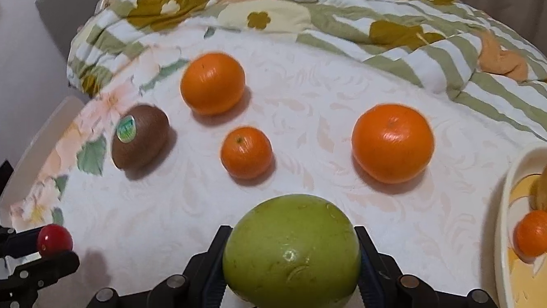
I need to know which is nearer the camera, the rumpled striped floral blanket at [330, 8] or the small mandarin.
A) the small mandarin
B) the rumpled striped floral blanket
A
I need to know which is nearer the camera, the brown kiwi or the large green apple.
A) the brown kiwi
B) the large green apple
B
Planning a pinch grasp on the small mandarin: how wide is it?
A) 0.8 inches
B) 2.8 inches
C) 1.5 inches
C
